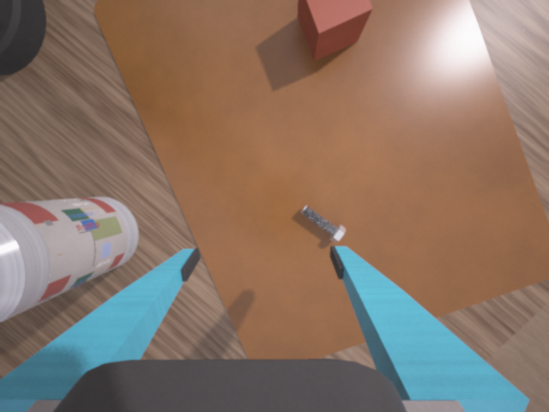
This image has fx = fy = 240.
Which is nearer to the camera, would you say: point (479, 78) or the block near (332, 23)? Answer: The block near (332, 23).
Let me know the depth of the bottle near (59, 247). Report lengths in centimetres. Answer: ~14.0 centimetres.
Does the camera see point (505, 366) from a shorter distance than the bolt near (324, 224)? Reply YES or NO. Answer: NO.
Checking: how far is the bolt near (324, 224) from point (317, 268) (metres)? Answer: ~0.039 metres.
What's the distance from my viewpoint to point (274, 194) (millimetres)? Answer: ~198 millimetres.
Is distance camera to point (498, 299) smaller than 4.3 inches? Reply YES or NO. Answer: NO.
